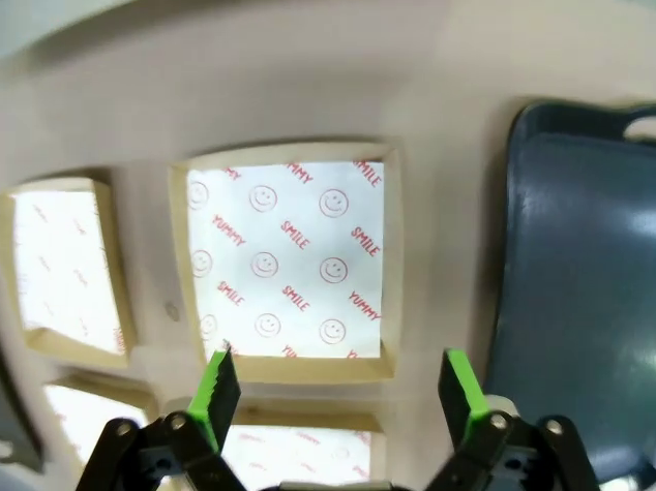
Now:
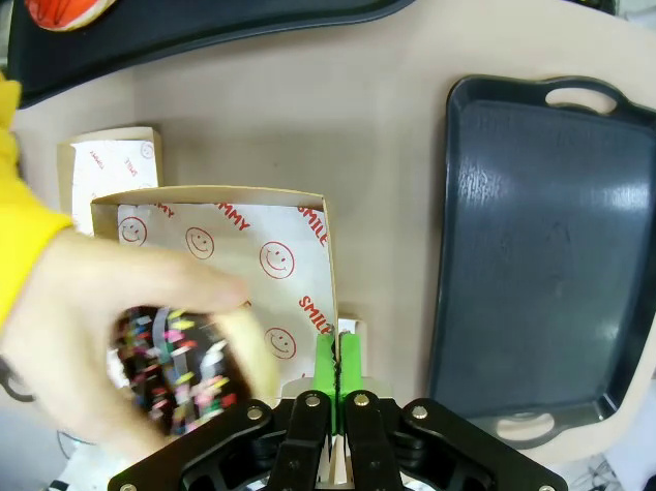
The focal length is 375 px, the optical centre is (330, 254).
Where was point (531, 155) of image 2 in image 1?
[606, 206]
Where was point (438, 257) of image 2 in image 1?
[483, 343]
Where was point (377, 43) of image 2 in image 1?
[405, 50]
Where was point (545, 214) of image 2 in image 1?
[617, 280]
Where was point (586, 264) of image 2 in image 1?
[652, 333]
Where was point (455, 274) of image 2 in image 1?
[505, 363]
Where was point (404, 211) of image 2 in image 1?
[442, 287]
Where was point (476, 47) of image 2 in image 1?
[539, 56]
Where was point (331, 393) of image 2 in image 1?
on the gripper
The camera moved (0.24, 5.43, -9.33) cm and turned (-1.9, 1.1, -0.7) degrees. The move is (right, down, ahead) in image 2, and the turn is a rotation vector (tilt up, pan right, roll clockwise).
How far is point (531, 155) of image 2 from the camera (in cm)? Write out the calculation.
In image 1: (606, 206)
Lens distortion: too large to triangulate
Estimated depth: about 30.8 cm
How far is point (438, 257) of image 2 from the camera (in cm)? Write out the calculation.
In image 1: (483, 343)
Lens distortion: too large to triangulate
Estimated depth: about 35.0 cm
